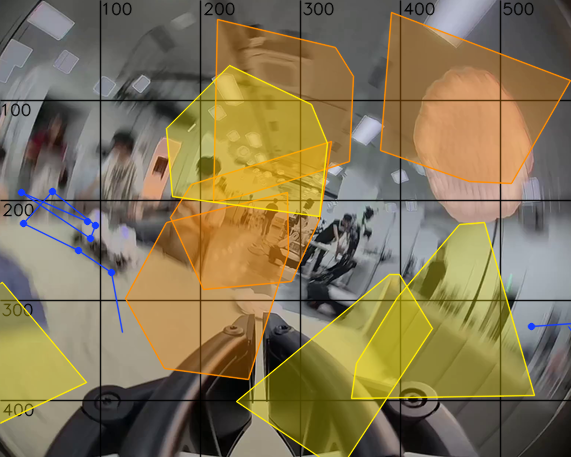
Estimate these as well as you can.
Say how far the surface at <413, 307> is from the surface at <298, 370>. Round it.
~1.0 meters
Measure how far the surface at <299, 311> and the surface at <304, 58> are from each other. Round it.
~3.6 meters
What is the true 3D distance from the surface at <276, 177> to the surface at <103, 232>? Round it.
~6.8 meters
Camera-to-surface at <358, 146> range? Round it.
~6.1 meters
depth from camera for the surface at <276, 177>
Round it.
~7.3 meters
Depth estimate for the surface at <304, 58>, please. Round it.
~2.5 meters
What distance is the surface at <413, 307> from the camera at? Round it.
~0.8 meters
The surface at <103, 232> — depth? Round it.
~0.8 meters
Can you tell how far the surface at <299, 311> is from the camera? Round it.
~2.5 meters
